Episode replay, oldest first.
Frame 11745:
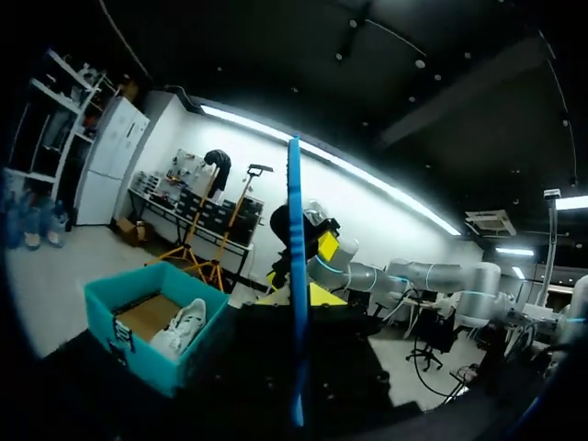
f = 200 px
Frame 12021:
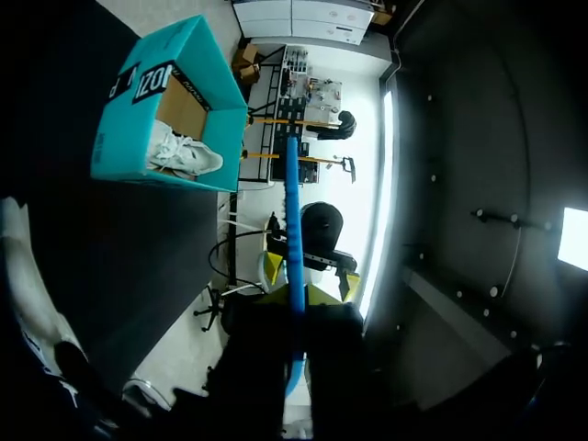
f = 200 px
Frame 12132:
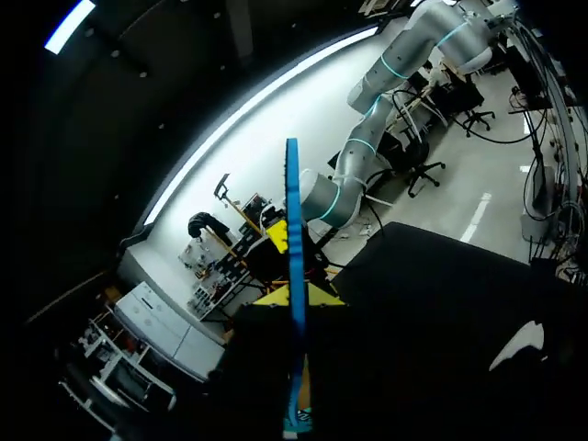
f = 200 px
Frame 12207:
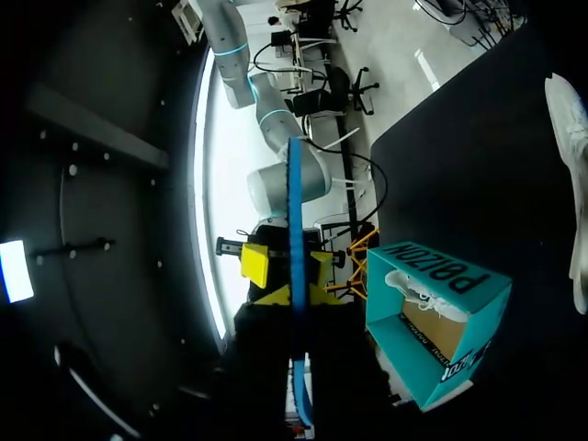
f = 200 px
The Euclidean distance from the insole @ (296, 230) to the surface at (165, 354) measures 3.65 m.
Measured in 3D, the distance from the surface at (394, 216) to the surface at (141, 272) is 3.15 m.
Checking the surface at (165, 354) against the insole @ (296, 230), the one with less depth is the insole @ (296, 230).
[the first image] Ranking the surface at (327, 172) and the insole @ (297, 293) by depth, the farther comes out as the surface at (327, 172).
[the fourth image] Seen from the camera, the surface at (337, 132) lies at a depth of 3.09 m.
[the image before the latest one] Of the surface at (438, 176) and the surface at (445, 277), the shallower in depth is the surface at (445, 277).
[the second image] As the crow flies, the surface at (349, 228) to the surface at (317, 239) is 2.99 m.
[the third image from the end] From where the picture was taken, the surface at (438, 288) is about 2.04 m away.
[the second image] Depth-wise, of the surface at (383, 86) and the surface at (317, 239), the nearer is the surface at (317, 239).
